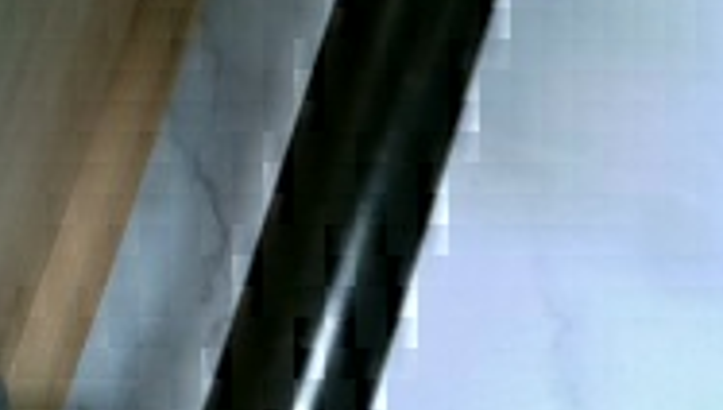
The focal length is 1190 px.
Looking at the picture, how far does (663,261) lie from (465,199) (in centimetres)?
4.3

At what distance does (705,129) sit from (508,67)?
43 mm

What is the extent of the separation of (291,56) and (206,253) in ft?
0.144

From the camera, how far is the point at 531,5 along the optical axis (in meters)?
0.248

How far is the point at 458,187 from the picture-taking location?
24.4 centimetres

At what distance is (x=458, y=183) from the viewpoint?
9.61 inches

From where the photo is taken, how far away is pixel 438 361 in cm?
24.1

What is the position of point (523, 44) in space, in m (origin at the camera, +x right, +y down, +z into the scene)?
(0.034, -0.033, 0.247)

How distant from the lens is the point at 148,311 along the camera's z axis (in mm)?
239

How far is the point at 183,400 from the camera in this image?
0.779 ft

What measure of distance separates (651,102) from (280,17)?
0.079 meters

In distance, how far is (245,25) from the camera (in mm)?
246

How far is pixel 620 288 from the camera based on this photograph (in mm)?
243

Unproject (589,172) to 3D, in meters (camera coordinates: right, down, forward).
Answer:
(0.047, -0.007, 0.245)

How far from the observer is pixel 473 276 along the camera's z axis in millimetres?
242

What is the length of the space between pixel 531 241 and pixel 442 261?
1.9 centimetres

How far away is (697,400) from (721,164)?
4.9cm

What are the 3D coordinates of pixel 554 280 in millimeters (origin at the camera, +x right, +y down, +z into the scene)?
(40, 15, 243)
